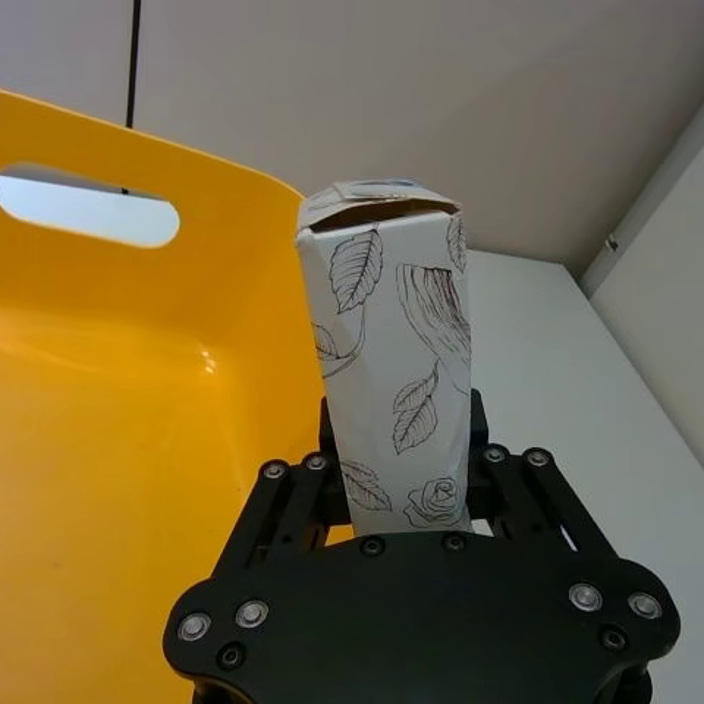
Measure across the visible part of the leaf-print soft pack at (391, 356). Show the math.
Physical span ≈ 3.3 cm
Edge pixels: (321, 360), (472, 352)
Span in the image = √((472 - 321)² + (360 - 352)²) = 151 px
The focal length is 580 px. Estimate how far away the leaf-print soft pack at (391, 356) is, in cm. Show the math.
Depth = focal length · physical span / span in the image = 580 · 3.3 / 151 = 12.7 cm
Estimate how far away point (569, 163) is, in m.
0.523
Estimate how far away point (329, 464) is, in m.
0.155
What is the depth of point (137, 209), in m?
0.409
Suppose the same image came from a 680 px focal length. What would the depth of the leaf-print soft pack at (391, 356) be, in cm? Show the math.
Depth = focal length · physical span / span in the image = 680 · 3.3 / 151 = 14.9 cm
